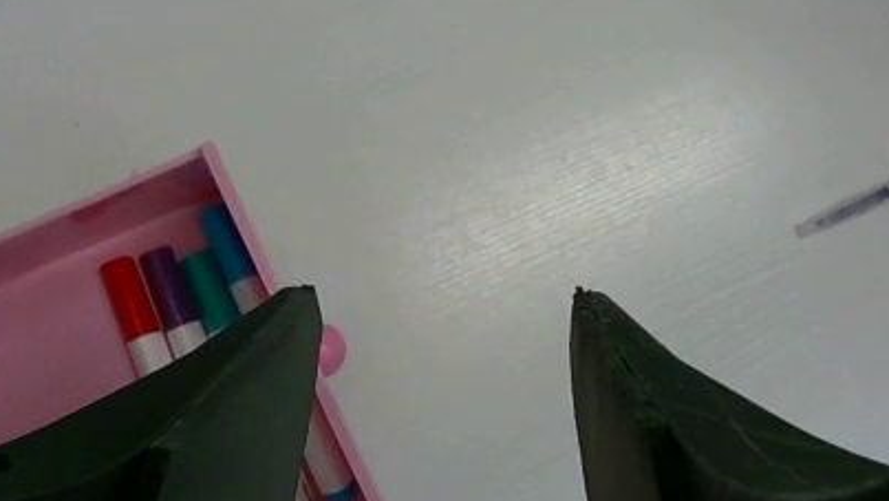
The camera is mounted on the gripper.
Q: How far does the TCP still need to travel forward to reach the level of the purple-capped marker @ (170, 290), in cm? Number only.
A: 9.8
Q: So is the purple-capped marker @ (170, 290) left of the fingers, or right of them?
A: left
